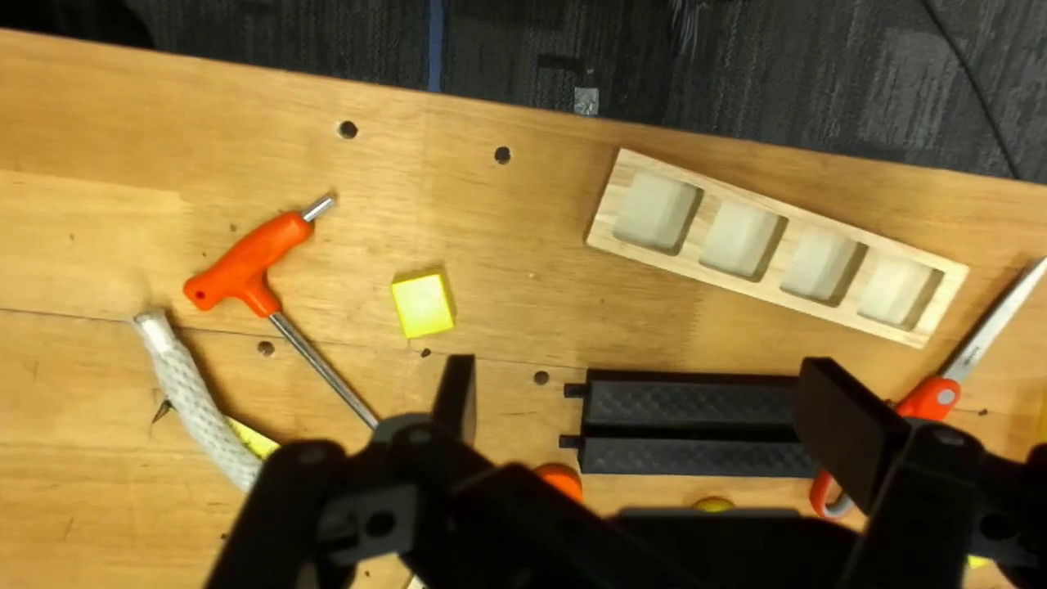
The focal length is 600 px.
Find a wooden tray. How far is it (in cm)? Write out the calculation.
Position in the image: (757, 283)
Edge pixels: (762, 300), (794, 206)
Apparent span = √((794 − 762)² + (300 − 206)²) = 99 px
Real span ≈ 5.4 cm
Distance = focal length × real span / apparent span = 600 × 5.4 / 99 = 32.7 cm
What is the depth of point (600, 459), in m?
0.363
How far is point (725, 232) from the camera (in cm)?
33.3
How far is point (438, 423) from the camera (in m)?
0.122
